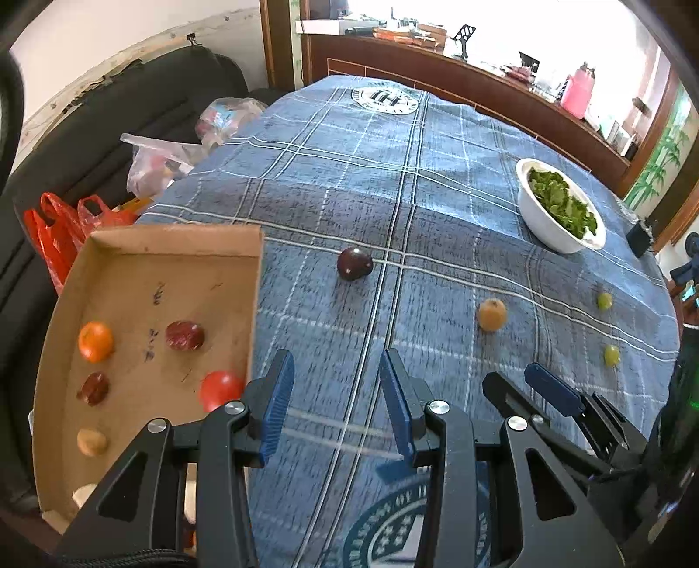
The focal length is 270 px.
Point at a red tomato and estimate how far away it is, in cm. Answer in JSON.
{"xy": [219, 389], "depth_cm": 15.0}
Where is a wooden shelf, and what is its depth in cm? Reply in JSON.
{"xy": [459, 74], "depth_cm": 50.6}
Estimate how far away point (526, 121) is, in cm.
48.2
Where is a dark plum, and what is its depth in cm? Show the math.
Pixel: (354, 264)
Endpoints: (337, 268), (372, 257)
Size in pixels = sqrt((372 - 337)^2 + (268 - 257)^2) = 37 px
Real size: about 3.0 cm
Distance from the camera = focal length * real size / size in pixels = 270 * 3.0 / 37 = 21.9 cm
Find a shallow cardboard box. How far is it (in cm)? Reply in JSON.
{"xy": [174, 249], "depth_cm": 21.8}
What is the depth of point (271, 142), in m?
0.323
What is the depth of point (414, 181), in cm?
29.0
